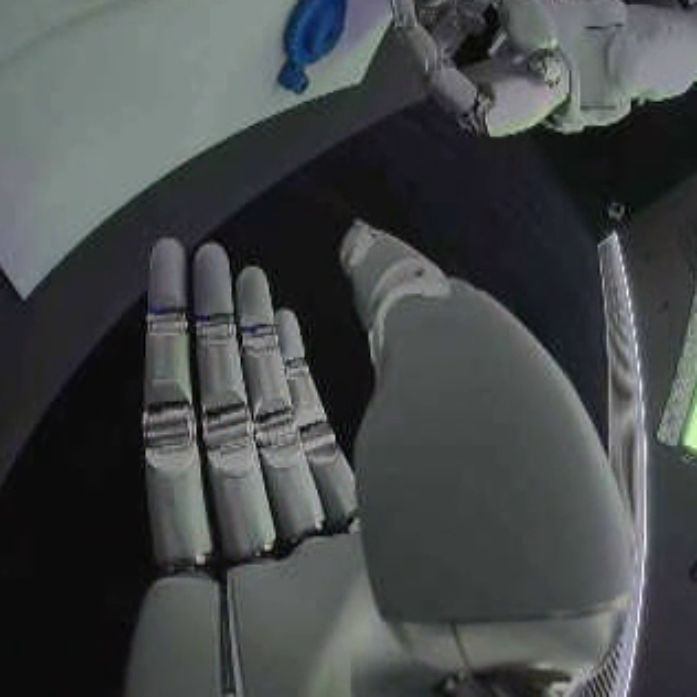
Determine whether point (327, 62) is located at a distance greater than 23 inches from the camera.
No
How far is point (135, 170) to point (318, 27)? Report lengths in inches. No need to be exact. Write numbers in words.
Six inches
How far is point (135, 170) from me, looking through this camera? Report lengths in inches. No need to be exact. Write numbers in words.
Six inches
In terms of distance to the camera, which is greater: point (144, 217) or point (159, 122)?
Point (144, 217)
Which is more close to camera, point (153, 78) or point (318, 27)?
Point (153, 78)
Please tell me the depth of point (142, 118) as seen from the camera. Report lengths in inches. No need to be exact. Write numbers in words.
Five inches
